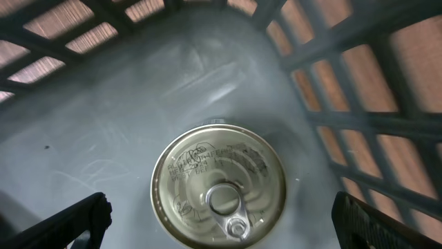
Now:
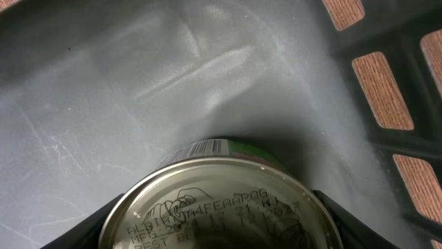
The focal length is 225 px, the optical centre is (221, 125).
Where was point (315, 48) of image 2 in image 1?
[273, 64]
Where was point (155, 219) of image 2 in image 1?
[183, 160]
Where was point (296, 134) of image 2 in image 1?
[264, 117]
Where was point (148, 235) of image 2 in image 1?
[179, 170]
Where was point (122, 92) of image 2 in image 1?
[155, 92]
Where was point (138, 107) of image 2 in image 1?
[165, 102]
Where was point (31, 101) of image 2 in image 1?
[96, 99]
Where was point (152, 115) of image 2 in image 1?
[174, 106]
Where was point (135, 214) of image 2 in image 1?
[172, 157]
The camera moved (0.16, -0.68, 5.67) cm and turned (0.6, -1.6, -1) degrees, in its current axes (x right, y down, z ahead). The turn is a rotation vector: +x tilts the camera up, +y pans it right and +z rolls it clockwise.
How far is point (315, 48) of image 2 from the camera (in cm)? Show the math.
Same point in image 1: (273, 64)
Lens distortion: small
Without the rotation = (273, 64) rotated by (-0.6, 1.6, 1) degrees = (281, 67)
Shift in x = 281 - 315 = -34 px
Pixels from centre = 281 - 221 = 60 px
Depth = (focal length * move right - pixels from centre * move ahead) / shift = (225 * 0.16 - 60 * 5.67) / (-34) = (36 - 340.2) / (-34) = -304.2 / (-34) = 8.9 cm
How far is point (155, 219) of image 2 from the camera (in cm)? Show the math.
Same point in image 1: (183, 160)
Lens distortion: small
Without the rotation = (183, 160) rotated by (-0.6, 1.6, 1) degrees = (189, 162)
Shift in y = 162 - 219 = -57 px
Pixels from centre = 162 - 125 = 37 px
Depth = (focal length * move down - pixels from centre * move ahead) / shift = (225 * (-0.68) - 37 * 5.67) / (-57) = (-153 - 209.79) / (-57) = -362.79 / (-57) = 6.4 cm
